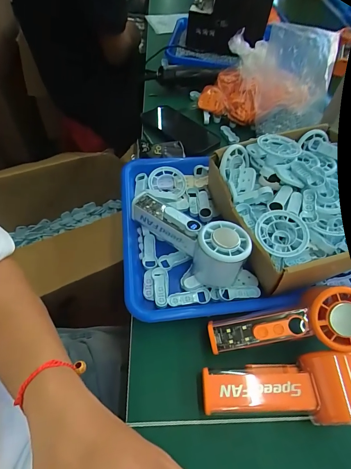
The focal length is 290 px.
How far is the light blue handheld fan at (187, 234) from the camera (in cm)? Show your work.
Endpoints: (131, 210), (250, 254)
Physical size ≈ 15.2 cm
Size in pixels = √((250 − 131)² + (254 − 210)²) = 127 px
Depth = focal length × physical size / size in pixels = 290 × 15.2 / 127 = 34.7 cm
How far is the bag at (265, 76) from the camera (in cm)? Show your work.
Endpoints: (198, 100), (330, 100)
Physical size ≈ 22.0 cm
Size in pixels = 330 − 198 = 132 px
Depth = focal length × physical size / size in pixels = 290 × 22.0 / 132 = 48.3 cm
